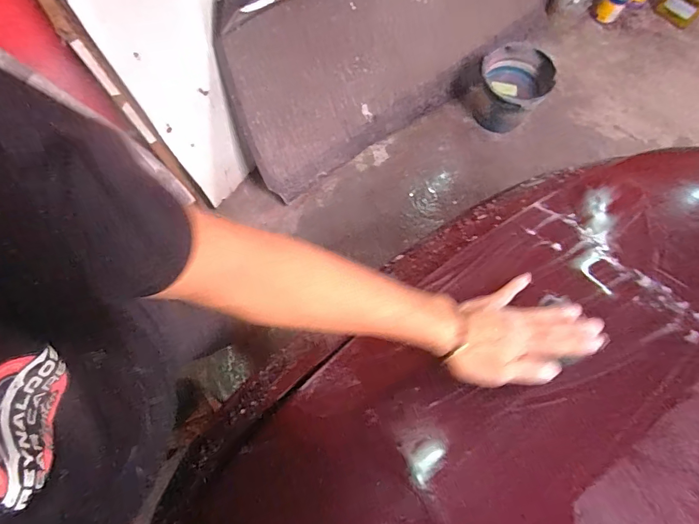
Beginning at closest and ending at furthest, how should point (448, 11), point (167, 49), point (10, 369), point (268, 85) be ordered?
point (10, 369) → point (167, 49) → point (268, 85) → point (448, 11)

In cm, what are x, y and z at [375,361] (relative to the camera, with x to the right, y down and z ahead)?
(3.5, 13.3, 52.3)

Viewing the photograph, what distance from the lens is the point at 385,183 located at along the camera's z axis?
1545mm

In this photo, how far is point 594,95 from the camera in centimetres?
148.2

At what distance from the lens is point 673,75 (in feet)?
4.730

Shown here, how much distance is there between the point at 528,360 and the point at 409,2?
1.289m

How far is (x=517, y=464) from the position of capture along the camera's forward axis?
1.351ft

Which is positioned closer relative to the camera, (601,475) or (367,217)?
(601,475)

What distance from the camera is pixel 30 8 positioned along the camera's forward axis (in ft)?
2.276

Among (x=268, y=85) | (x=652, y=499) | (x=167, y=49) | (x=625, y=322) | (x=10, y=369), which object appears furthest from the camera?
(x=268, y=85)

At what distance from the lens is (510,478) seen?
0.407m

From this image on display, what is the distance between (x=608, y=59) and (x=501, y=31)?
0.461 metres

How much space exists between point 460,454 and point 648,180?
1.584 ft

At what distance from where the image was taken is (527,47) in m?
1.339

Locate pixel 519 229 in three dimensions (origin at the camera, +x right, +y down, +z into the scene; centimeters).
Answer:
(25.2, -4.9, 57.8)

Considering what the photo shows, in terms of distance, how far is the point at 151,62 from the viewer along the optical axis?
911mm

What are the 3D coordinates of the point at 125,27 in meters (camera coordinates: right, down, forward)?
(-0.472, -0.494, 0.821)

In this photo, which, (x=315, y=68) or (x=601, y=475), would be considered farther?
(x=315, y=68)

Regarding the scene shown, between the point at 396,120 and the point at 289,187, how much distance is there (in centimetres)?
51.2

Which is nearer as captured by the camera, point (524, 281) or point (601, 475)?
point (601, 475)

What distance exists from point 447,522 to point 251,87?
115.1cm

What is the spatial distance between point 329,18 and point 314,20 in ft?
0.171

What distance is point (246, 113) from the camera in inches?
45.86
